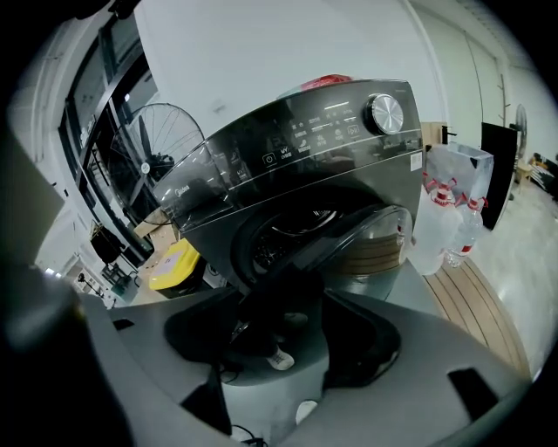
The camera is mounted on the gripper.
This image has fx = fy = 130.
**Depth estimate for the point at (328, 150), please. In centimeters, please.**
17.2 centimeters

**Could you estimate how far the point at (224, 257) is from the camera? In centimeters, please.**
32.6 centimeters

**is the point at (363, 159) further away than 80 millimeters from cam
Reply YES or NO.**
YES

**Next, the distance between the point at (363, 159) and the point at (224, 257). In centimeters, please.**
36.7 centimeters

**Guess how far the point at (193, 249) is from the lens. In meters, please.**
0.590 meters

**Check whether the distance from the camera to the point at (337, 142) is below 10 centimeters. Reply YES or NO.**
NO

